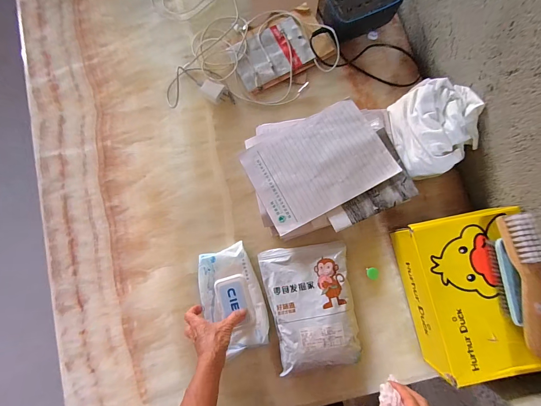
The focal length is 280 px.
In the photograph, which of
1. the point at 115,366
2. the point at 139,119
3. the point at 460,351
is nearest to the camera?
the point at 460,351

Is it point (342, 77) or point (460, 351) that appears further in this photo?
point (342, 77)

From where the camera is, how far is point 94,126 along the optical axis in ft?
2.079

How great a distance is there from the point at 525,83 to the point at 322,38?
387 mm

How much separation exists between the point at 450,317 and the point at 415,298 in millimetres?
67

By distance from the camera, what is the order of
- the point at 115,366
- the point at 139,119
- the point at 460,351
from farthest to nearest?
the point at 139,119 → the point at 115,366 → the point at 460,351

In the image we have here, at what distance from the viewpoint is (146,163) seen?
61.1 centimetres

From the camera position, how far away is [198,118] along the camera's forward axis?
2.030ft

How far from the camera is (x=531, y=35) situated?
38.8cm

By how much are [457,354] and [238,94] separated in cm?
62.4

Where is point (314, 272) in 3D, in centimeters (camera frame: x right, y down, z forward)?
(8.6, 13.3, 54.1)

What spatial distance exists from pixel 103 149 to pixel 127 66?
7.93 inches

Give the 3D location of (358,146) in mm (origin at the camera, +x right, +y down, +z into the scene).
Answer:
(171, -111, 548)

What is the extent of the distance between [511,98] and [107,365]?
2.802ft

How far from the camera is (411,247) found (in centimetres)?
47.8

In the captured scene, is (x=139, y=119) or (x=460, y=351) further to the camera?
(x=139, y=119)

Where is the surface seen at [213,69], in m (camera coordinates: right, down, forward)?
(-0.129, -0.301, 0.631)

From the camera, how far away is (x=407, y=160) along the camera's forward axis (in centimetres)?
55.1

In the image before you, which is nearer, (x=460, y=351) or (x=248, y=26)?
(x=460, y=351)

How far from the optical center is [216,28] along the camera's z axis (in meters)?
0.644

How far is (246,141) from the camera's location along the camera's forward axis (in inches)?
23.16

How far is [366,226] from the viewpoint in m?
0.571

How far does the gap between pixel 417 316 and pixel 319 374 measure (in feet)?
0.698
